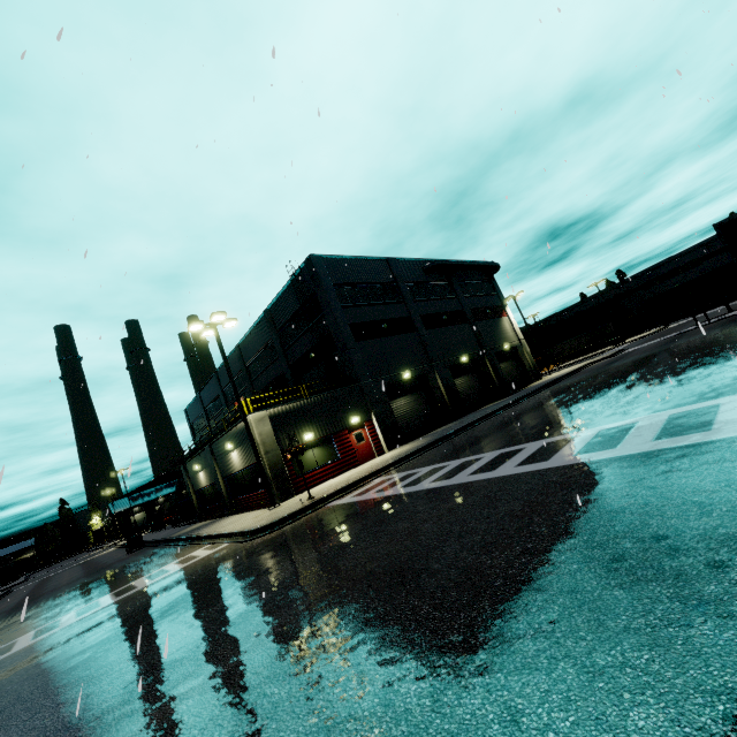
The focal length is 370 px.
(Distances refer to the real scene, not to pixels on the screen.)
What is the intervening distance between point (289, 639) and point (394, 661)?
6.06 ft

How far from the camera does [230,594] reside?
746 cm

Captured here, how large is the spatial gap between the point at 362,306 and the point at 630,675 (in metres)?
26.6

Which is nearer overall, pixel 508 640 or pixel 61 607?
pixel 508 640

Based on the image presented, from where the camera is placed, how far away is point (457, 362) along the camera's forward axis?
107ft

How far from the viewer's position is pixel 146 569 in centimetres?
1628

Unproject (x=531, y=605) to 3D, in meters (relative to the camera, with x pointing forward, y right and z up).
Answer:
(3.39, 1.50, -2.18)

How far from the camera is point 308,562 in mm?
7559

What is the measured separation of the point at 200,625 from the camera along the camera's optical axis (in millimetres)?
6340

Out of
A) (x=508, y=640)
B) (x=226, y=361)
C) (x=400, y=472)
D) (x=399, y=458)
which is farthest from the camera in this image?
(x=226, y=361)

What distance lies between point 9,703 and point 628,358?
105ft

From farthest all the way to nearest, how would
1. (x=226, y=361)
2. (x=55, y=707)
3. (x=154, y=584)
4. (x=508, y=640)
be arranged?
(x=226, y=361), (x=154, y=584), (x=55, y=707), (x=508, y=640)

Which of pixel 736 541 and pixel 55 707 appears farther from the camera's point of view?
pixel 55 707

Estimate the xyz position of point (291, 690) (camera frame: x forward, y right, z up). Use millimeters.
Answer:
(3543, -736, -3095)

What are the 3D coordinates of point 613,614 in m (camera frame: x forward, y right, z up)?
(2.88, 1.92, -1.92)

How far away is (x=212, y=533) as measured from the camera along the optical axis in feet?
56.5

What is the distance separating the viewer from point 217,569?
1041 centimetres

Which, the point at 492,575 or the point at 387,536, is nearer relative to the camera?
the point at 492,575

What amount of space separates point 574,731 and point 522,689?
452 millimetres

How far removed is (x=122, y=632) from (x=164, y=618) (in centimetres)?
110

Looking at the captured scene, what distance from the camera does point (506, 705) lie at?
8.07 ft

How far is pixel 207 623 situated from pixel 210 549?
31.0ft

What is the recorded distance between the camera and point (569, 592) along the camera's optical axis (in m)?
3.35
